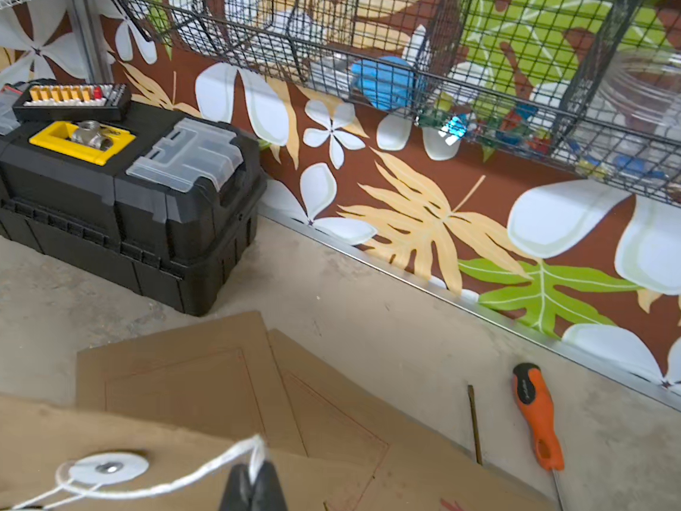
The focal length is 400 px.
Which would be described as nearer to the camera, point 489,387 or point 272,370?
point 272,370

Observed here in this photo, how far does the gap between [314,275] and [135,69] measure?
19.13 inches

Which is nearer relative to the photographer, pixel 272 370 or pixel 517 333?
pixel 272 370

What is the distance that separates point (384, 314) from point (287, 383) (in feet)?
0.56

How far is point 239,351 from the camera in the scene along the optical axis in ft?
1.61

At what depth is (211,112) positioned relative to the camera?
2.168 feet

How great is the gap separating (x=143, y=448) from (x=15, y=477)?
0.04m

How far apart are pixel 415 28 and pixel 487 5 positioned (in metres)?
0.07

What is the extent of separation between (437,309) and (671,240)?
0.798ft

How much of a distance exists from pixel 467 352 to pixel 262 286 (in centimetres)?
28.1

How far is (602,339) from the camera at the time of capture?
0.61 m

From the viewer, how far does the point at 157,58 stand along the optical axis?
0.64m

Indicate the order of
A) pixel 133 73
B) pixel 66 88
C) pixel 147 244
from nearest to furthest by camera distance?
1. pixel 147 244
2. pixel 66 88
3. pixel 133 73

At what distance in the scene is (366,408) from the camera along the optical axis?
0.48 meters

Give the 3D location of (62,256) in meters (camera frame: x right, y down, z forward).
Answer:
(-0.409, 0.002, 0.517)

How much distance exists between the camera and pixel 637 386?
23.54 inches

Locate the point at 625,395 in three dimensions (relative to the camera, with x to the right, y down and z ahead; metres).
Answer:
(0.327, 0.157, 0.571)

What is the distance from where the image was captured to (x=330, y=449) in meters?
0.44

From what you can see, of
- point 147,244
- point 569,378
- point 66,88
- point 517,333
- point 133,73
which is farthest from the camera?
point 133,73

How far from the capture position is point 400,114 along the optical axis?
388 mm

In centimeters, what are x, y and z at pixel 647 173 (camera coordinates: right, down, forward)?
(20.6, -5.3, 33.7)

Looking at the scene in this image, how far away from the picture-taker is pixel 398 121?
54.5cm

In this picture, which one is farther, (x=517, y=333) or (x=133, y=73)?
(x=133, y=73)
